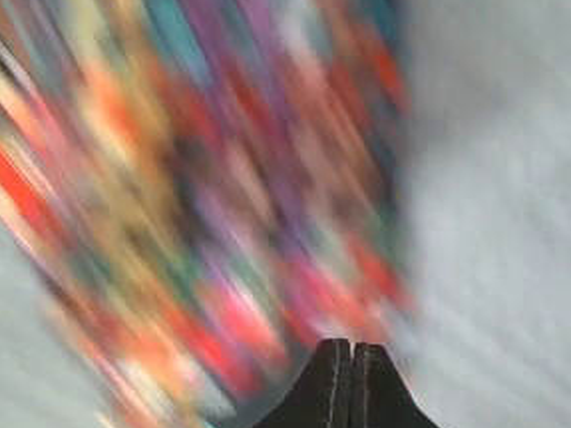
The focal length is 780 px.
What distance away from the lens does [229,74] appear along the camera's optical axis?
0.545ft

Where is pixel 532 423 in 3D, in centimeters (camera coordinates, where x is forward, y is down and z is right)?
(21.3, 6.0, 7.0)

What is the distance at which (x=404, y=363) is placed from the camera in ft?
0.677

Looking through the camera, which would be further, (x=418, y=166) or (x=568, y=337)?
(x=568, y=337)

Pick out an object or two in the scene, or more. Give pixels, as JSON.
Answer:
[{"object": "tie", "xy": [126, 46]}]

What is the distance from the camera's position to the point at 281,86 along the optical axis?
0.167 metres

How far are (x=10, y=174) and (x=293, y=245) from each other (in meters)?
0.068

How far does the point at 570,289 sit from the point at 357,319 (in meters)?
0.054

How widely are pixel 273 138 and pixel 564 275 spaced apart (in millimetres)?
78

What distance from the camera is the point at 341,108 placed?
16.8 cm

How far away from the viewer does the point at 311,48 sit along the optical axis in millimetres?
161

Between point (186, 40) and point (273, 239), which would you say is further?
point (273, 239)

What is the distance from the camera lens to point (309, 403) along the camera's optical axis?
0.105 meters

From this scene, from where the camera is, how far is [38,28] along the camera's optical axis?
0.168m

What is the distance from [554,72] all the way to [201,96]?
0.074 m

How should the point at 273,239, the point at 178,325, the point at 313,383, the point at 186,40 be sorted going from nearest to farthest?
the point at 313,383 → the point at 186,40 → the point at 273,239 → the point at 178,325

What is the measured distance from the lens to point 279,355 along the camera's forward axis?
0.210 metres

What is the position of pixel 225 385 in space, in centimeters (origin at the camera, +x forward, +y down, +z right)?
(22.0, 4.8, -1.7)
